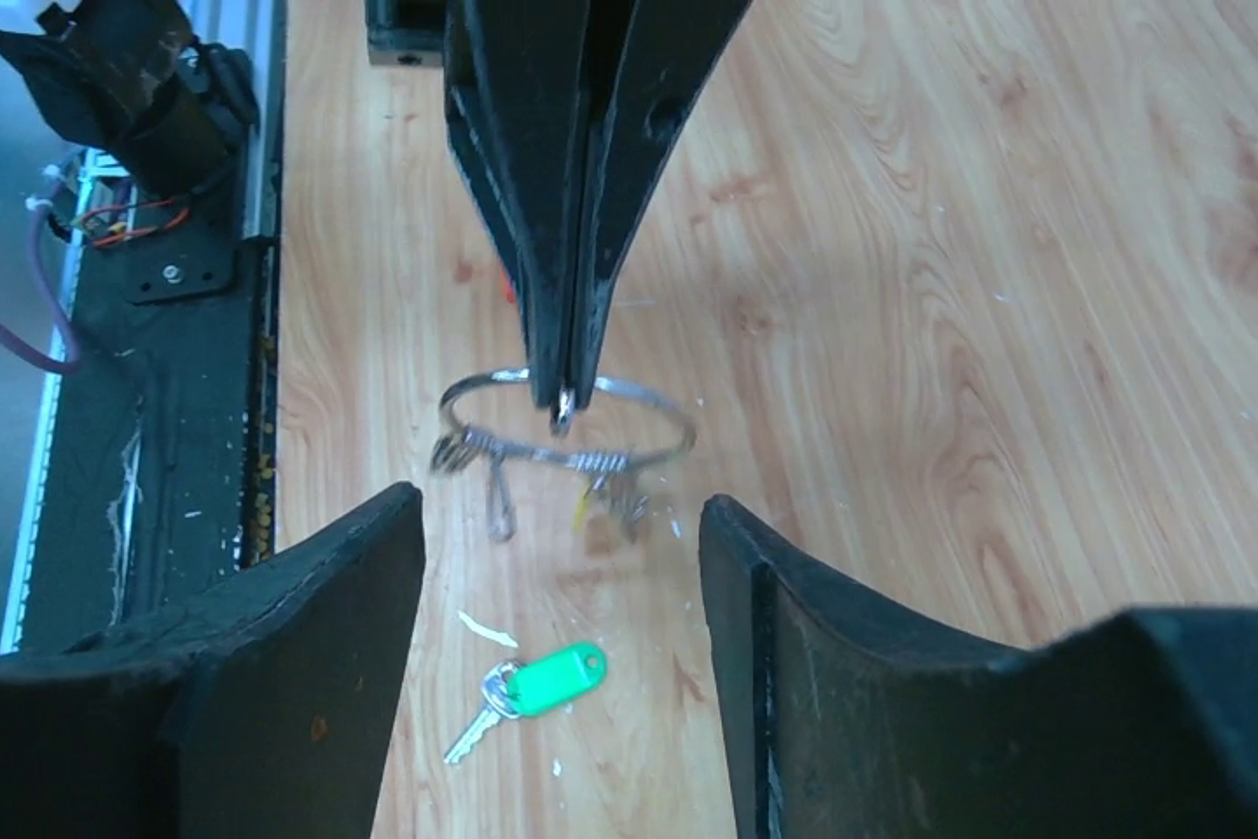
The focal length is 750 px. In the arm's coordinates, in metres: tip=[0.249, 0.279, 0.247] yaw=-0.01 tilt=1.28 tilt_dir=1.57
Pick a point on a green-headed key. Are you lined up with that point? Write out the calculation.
Green-headed key: at (558, 677)
Spot straight below the gripper: (611, 640)
Error right in the picture ≈ -0.026 m
Error up in the picture ≈ -0.016 m
Picture right, in the arm's axes = (cos(yaw), sin(yaw)) = (cos(-0.01), sin(-0.01)) = (1.000, -0.010)
Picture up, in the arm's axes = (-sin(yaw), cos(yaw)) = (0.010, 1.000)
Move = error right * picture right + error up * picture up = -0.026 * (1.000, -0.010) + (-0.016) * (0.010, 1.000) = (-0.026, -0.016) m
New position = tip + move = (0.249, 0.279) + (-0.026, -0.016) = (0.223, 0.263) m
Distance to move = sqrt((-0.026)^2 + (-0.016)^2) = 0.031 m
Lined up (within 0.02 m)? 0.031 >= 0.02, so no
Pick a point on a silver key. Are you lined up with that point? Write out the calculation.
Silver key: at (497, 712)
Spot straight below the gripper: (611, 640)
Error right in the picture ≈ -0.055 m
Error up in the picture ≈ -0.032 m
Picture right, in the arm's axes = (cos(yaw), sin(yaw)) = (cos(-0.01), sin(-0.01)) = (1.000, -0.010)
Picture up, in the arm's axes = (-sin(yaw), cos(yaw)) = (0.010, 1.000)
Move = error right * picture right + error up * picture up = -0.055 * (1.000, -0.010) + (-0.032) * (0.010, 1.000) = (-0.055, -0.031) m
New position = tip + move = (0.249, 0.279) + (-0.055, -0.031) = (0.194, 0.248) m
Distance to move = sqrt((-0.055)^2 + (-0.031)^2) = 0.063 m
Lined up (within 0.02 m)? 0.063 >= 0.02, so no
